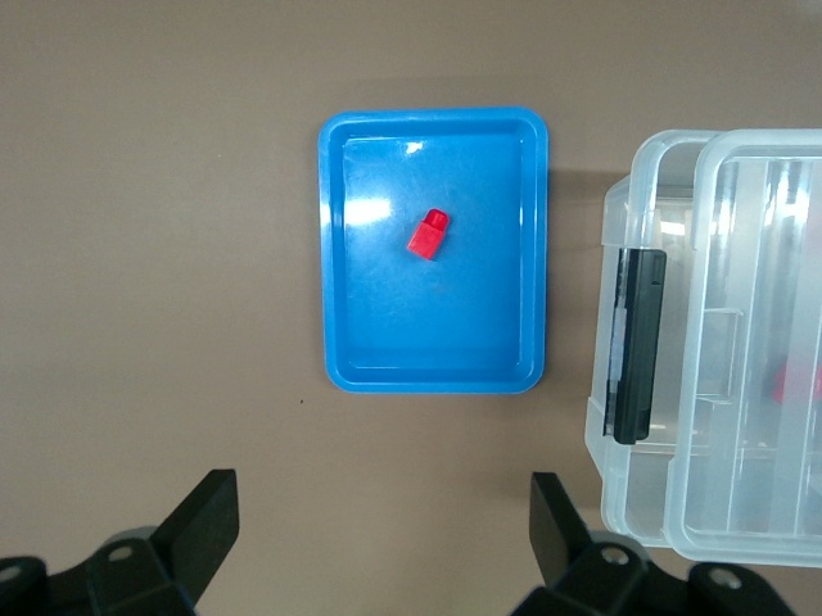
Question: If the red block located at (x=429, y=234) were in the middle of the frame, which direction, right or left, would the camera turn to put the lid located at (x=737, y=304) there instead?
(a) left
(b) right
Answer: (b) right

Question: Would a small move of the gripper to the camera's left take it farther from the lid?
(a) yes
(b) no
Answer: (a) yes

